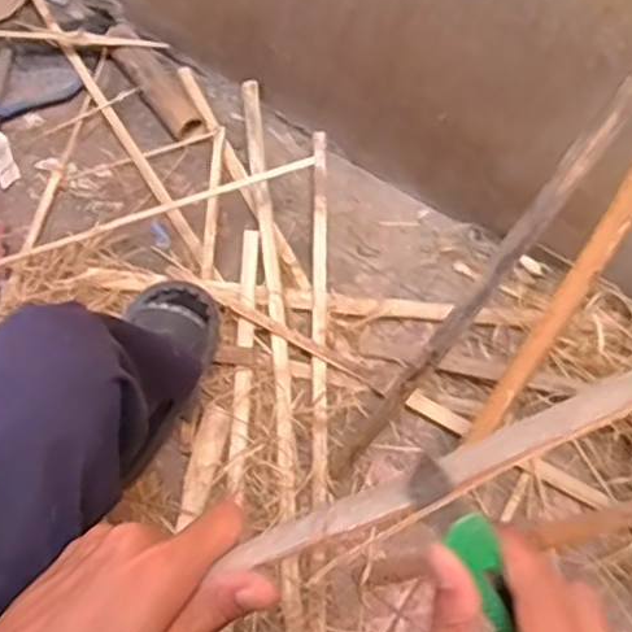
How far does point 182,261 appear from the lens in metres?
1.134

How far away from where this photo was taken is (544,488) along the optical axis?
1.042 metres

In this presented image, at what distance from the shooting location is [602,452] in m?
1.067

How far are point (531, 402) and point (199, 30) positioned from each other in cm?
77.1

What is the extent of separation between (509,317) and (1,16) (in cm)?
100.1

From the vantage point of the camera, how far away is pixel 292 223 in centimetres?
119.5

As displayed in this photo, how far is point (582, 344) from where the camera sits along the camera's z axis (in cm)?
104.8

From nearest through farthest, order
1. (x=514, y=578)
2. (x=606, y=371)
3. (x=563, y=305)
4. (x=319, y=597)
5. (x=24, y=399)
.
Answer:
(x=514, y=578), (x=24, y=399), (x=563, y=305), (x=319, y=597), (x=606, y=371)

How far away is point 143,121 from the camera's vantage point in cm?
125.4

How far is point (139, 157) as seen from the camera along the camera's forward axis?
1.236 meters

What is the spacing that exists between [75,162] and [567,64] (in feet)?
2.429

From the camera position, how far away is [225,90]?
50.93 inches

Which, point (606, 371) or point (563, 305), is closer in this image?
point (563, 305)

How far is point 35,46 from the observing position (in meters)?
1.272

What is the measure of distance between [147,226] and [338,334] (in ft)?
1.103

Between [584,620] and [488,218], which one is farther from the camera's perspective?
[488,218]

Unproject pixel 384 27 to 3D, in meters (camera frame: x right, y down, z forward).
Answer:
(0.089, -0.381, 1.018)

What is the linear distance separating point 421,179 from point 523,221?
432 mm

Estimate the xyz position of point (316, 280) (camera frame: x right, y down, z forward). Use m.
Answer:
(-0.002, -0.052, 1.121)

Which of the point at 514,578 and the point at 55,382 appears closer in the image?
the point at 514,578

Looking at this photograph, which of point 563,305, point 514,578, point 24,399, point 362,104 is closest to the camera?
point 514,578

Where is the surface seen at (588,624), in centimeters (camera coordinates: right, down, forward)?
(11.2, 12.7, 33.2)

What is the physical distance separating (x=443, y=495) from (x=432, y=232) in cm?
90.6
